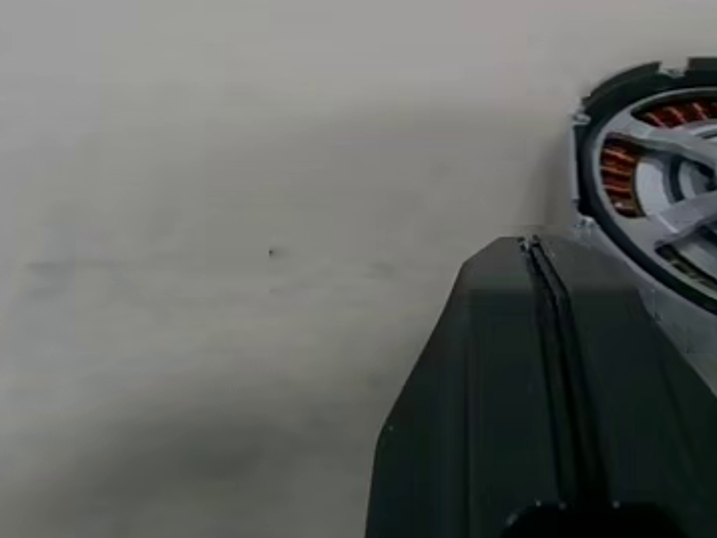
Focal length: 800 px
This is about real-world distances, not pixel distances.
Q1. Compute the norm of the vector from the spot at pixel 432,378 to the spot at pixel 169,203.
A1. I get 12.3cm.

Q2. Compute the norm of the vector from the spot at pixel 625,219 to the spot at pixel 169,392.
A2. I get 8.8cm.

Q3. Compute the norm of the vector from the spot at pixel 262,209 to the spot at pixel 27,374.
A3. I get 5.8cm.

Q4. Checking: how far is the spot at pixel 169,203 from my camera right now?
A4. Looks like 18.1cm.

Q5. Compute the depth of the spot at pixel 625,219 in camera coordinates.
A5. It's 14.0cm away.

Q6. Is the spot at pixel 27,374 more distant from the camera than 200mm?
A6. No

